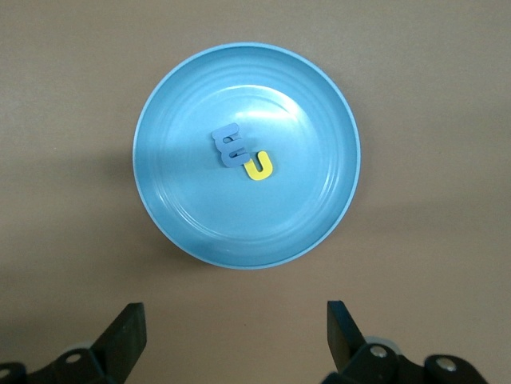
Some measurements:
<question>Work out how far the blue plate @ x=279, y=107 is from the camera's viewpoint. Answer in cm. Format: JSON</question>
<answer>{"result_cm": 27.6}</answer>
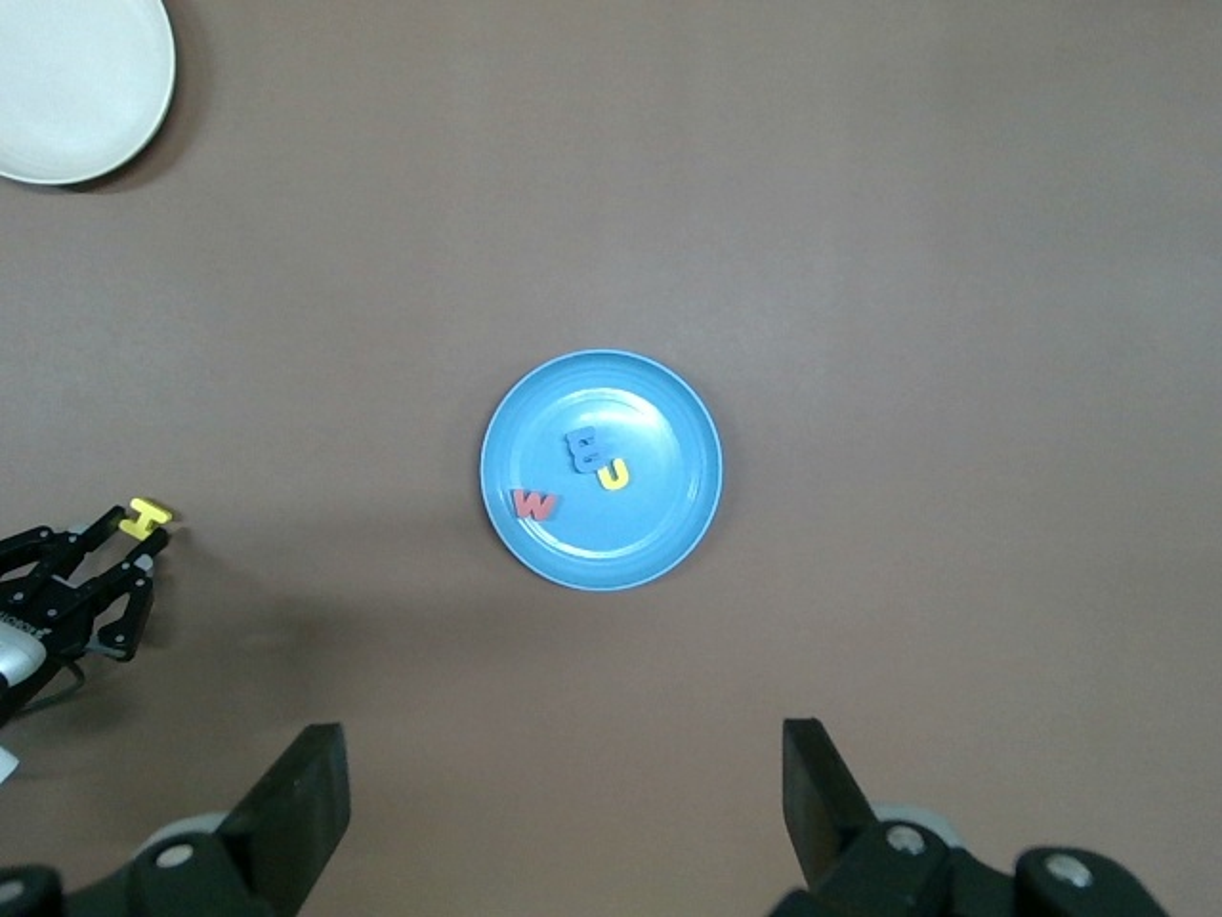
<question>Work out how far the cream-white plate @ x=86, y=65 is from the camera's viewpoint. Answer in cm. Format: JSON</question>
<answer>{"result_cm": 57.8}</answer>
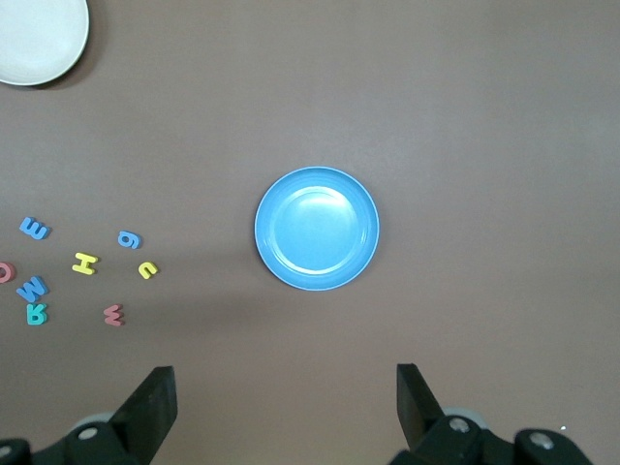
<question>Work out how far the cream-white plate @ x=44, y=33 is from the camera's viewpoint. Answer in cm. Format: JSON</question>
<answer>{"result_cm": 55.8}</answer>
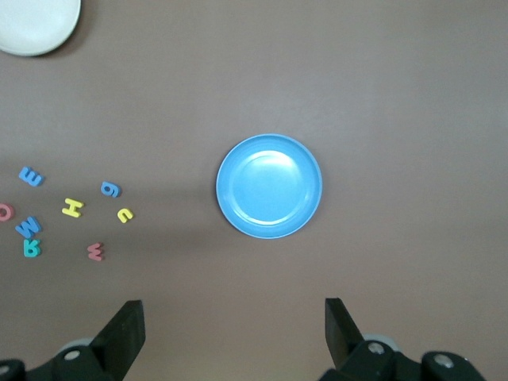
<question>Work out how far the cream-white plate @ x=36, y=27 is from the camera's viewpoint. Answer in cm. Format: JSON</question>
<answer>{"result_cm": 53.5}</answer>
